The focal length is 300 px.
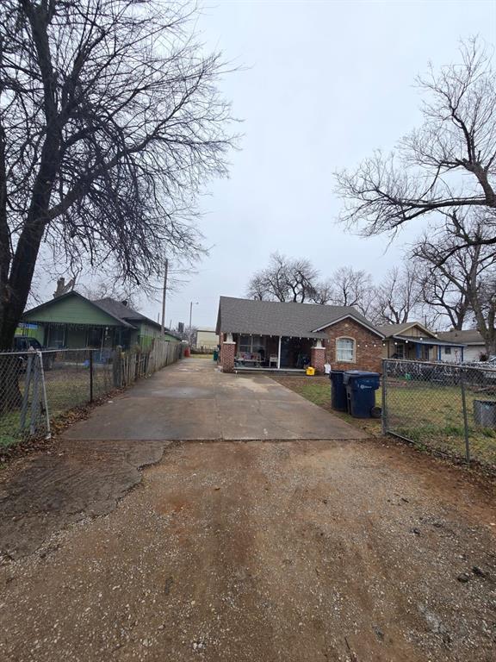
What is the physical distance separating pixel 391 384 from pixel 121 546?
13389 mm

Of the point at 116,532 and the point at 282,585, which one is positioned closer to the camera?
the point at 282,585

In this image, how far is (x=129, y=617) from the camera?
183 centimetres

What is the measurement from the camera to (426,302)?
34.0m

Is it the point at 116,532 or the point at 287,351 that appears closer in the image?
the point at 116,532

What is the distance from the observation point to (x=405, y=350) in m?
25.8

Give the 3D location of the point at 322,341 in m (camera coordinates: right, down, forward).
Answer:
(4.89, 0.71, 19.58)

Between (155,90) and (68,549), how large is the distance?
24.4ft

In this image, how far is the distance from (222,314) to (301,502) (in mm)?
16927

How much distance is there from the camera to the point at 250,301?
2294 cm

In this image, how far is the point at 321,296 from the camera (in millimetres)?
43656

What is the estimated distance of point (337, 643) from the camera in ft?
5.68

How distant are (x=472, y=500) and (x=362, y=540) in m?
1.78

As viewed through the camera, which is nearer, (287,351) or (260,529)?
(260,529)

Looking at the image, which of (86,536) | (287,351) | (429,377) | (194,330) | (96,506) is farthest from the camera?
(194,330)

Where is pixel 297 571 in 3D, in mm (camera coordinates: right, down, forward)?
(376, 1820, 2264)

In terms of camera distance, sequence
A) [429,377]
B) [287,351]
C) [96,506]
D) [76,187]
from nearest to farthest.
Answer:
1. [96,506]
2. [76,187]
3. [429,377]
4. [287,351]

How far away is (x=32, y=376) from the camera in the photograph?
231 inches

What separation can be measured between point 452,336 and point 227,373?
31.0 metres

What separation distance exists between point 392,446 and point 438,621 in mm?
3603

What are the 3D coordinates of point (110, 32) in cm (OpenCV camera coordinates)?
(-243, -527, 527)

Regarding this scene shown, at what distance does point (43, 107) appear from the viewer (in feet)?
15.7

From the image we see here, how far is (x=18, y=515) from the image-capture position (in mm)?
2854
